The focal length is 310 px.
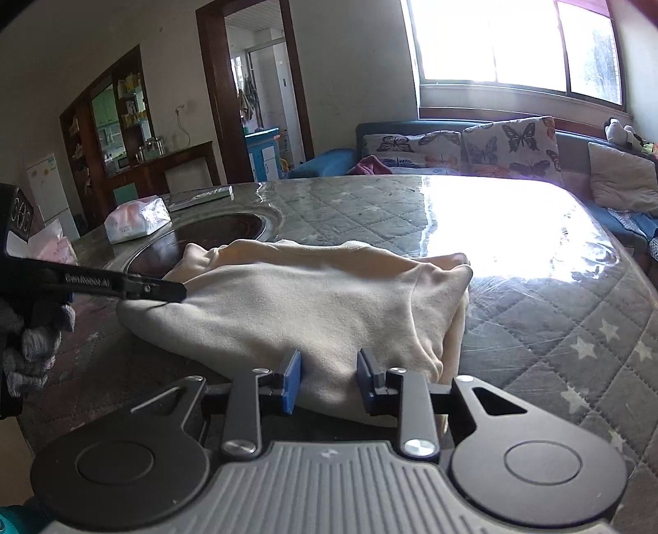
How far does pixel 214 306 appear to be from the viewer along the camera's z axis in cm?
22.6

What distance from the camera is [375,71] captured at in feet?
5.366

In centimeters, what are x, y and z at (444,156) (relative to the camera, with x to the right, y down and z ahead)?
(67.4, -75.0, 157.5)

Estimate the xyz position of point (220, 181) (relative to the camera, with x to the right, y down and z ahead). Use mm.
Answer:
(-956, -920, 2469)

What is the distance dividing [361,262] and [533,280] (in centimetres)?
15.8

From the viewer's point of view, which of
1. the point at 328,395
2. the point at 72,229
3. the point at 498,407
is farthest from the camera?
the point at 72,229

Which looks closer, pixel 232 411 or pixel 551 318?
pixel 232 411

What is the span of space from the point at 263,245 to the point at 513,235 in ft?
0.914

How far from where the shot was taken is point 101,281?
168mm

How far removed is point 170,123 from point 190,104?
300 millimetres

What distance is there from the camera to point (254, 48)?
122.36 inches

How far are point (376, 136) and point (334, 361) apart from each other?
184.7cm

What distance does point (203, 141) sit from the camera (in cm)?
229.7

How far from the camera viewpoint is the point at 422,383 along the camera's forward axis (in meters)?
0.090

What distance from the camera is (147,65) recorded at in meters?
1.982

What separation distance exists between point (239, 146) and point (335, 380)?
2730mm

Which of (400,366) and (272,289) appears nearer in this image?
(400,366)

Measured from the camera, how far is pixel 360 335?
0.554 ft

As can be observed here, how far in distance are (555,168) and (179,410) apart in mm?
1990

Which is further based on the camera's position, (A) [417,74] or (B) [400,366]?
(A) [417,74]

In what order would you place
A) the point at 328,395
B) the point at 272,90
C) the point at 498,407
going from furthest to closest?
1. the point at 272,90
2. the point at 328,395
3. the point at 498,407

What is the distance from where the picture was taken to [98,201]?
10.047 feet

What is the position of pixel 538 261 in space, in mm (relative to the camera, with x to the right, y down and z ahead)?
(210, -25, 253)
